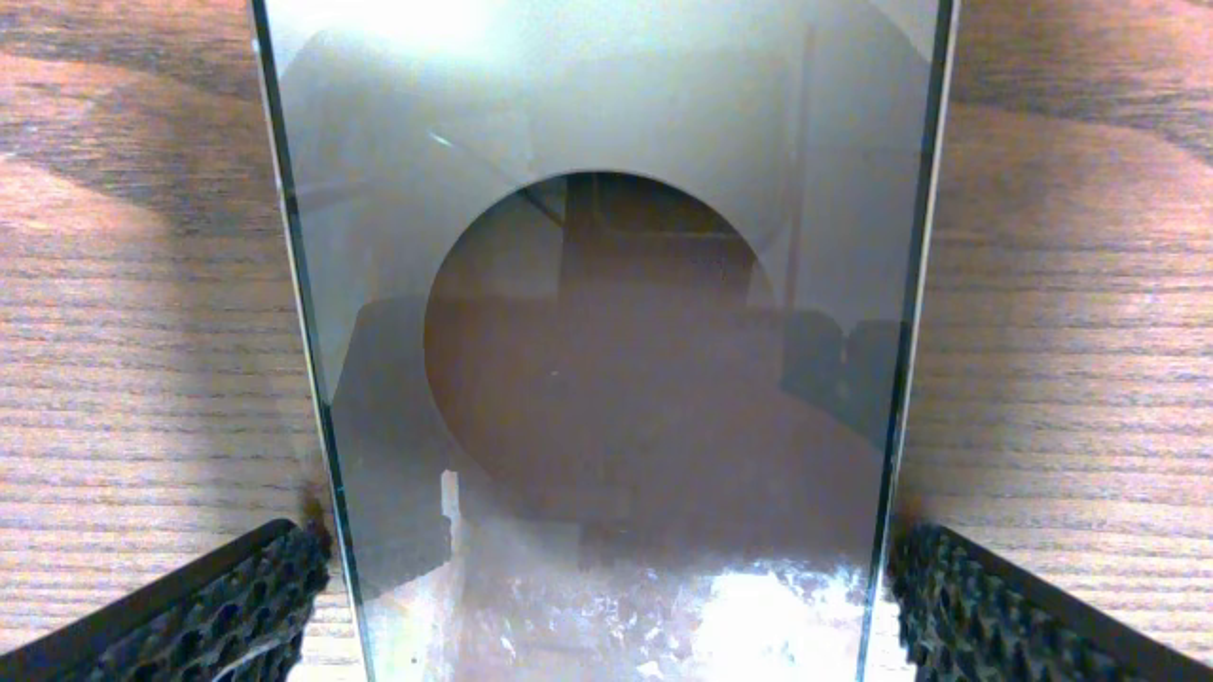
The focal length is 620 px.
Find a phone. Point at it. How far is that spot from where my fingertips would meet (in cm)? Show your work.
Where the fingertips would meet: pixel (604, 559), depth: about 9.5 cm
Phone: pixel (609, 182), depth: about 7.9 cm
Forward = object depth - fingertip depth = 7.9 - 9.5 = -1.6 cm
Right of the fingertips: about 0.1 cm
Down from the fingertips: about -5.4 cm
Total distance = sqrt(forward^2 + right^2 + down^2) = sqrt((-1.6)^2 + 0.1^2 + (-5.4)^2) = 5.6 cm
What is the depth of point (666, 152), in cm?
7.8
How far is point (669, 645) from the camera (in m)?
0.10
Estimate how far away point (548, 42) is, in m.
0.07
